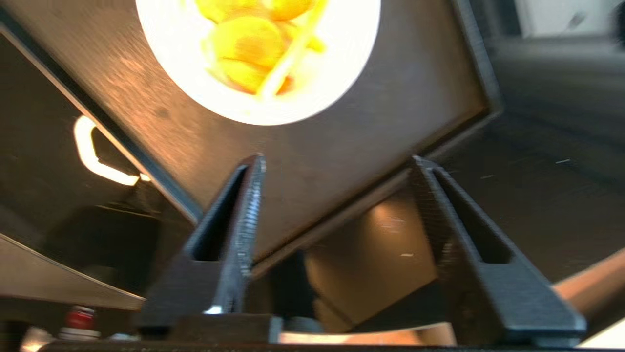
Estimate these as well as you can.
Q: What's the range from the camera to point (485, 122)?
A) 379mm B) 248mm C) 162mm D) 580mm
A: B
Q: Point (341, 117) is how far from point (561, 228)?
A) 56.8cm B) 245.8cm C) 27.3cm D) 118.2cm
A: C
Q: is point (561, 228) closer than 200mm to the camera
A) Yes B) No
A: B
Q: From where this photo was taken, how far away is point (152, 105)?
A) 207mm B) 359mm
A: A
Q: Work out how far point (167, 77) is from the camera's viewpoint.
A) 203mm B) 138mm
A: A
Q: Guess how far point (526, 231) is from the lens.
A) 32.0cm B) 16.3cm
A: A
